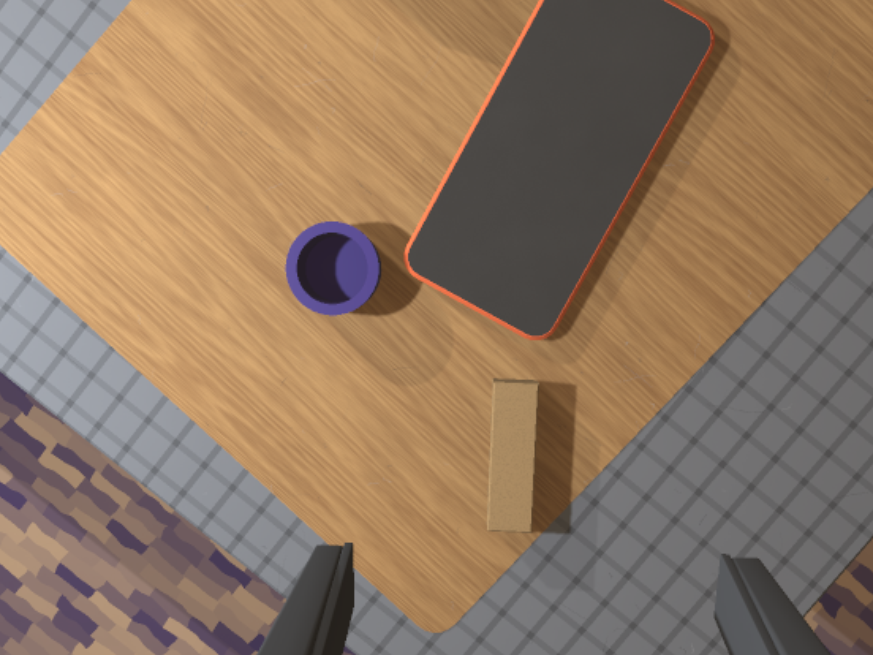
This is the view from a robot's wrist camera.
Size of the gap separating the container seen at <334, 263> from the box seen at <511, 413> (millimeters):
67 millimetres
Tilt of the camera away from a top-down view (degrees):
4°
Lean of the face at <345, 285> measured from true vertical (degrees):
90°
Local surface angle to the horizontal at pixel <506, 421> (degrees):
0°
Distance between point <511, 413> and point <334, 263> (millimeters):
106 millimetres
